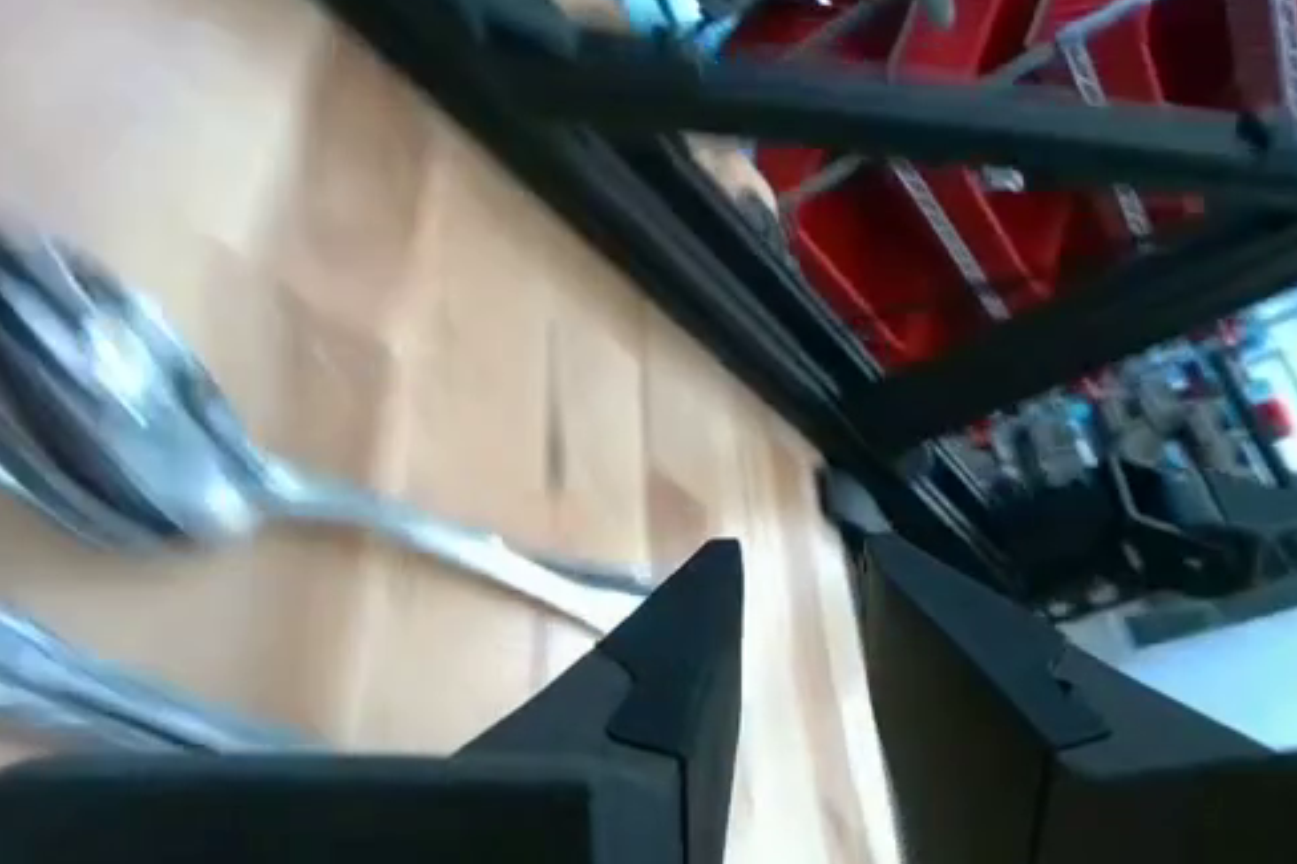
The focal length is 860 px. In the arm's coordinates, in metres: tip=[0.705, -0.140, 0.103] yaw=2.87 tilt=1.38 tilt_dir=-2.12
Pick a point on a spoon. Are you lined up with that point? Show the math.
Spoon: pixel (38, 352)
Spot straight below the gripper: (333, 777)
Error right in the image ≈ -0.074 m
Error up in the image ≈ 0.029 m
Image right, in the arm's axes = (cos(yaw), sin(yaw)) = (cos(2.87), sin(2.87)) = (-0.963, 0.268)
Image up, in the arm's axes = (-sin(yaw), cos(yaw)) = (-0.268, -0.963)
Move = error right * image right + error up * image up = -0.074 * (-0.963, 0.268) + 0.029 * (-0.268, -0.963) = (0.063, -0.048) m
Goal = tip + move = (0.705, -0.140) + (0.063, -0.048) = (0.768, -0.188) m
Length of the move = sqrt(0.063^2 + (-0.048)^2) = 0.079 m
Lined up (within 0.02 m)? 0.079 >= 0.02, so no
